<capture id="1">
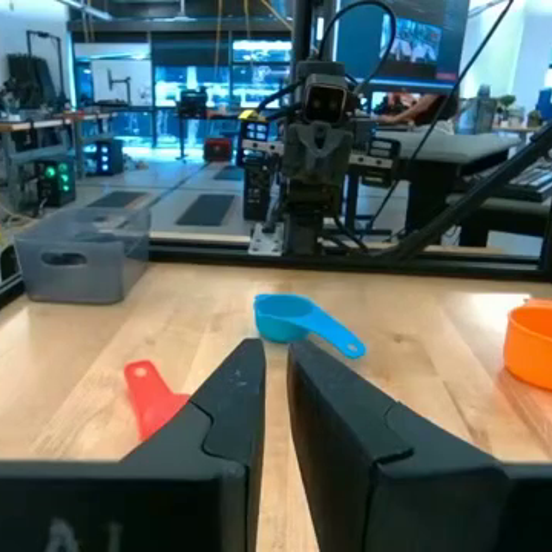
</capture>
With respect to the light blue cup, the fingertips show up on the left side of the frame.
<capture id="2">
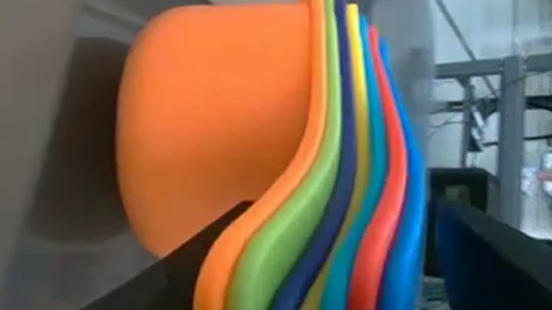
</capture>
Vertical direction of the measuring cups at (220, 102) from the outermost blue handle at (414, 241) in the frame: up
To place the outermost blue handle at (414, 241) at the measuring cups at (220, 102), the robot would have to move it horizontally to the left in the image.
